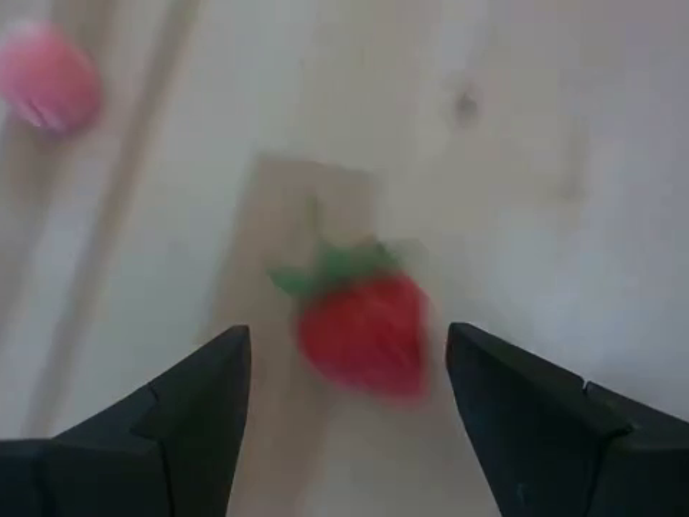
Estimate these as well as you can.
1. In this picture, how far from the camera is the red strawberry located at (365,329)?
Somewhere near 10.0 cm.
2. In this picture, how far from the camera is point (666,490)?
Somewhere near 5.2 cm.
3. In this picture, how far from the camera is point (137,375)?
Somewhere near 12.8 cm.
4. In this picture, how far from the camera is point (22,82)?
Somewhere near 12.4 cm.
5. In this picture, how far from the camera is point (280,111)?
Somewhere near 13.9 cm.
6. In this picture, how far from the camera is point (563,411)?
Somewhere near 6.8 cm.
